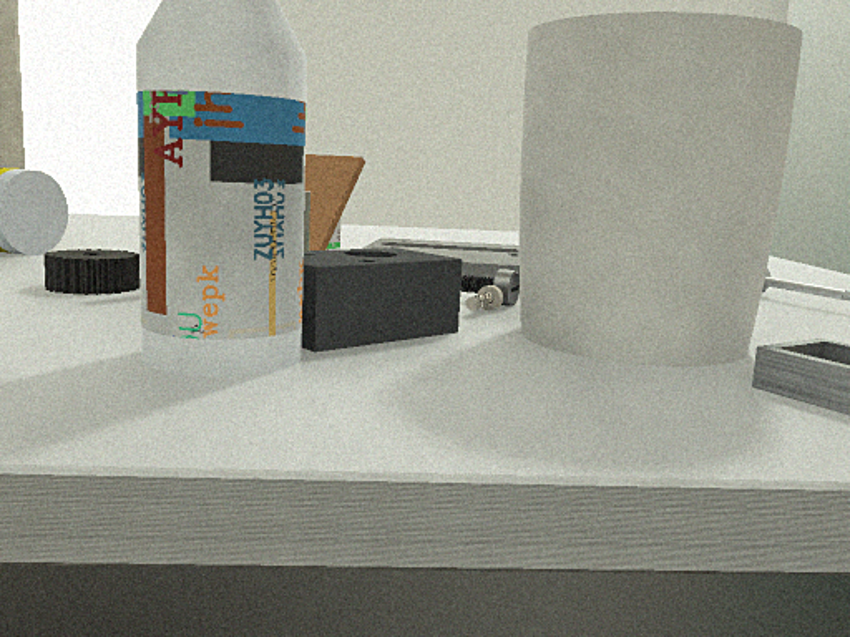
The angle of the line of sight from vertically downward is 79°.
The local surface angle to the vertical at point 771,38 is 0°.
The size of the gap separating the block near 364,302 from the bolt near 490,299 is 1.5 inches.
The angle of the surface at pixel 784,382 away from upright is 0°.
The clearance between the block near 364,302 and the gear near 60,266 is 5.3 inches.
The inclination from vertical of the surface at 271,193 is 0°.
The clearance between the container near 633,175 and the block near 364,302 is 1.2 inches.
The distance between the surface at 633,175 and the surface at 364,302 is 5.3 inches.
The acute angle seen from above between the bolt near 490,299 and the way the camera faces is 26°.
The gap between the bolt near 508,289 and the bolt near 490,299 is 0.3 inches.
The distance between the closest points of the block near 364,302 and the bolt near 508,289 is 2.8 inches.
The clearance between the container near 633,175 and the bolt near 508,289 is 1.5 inches.
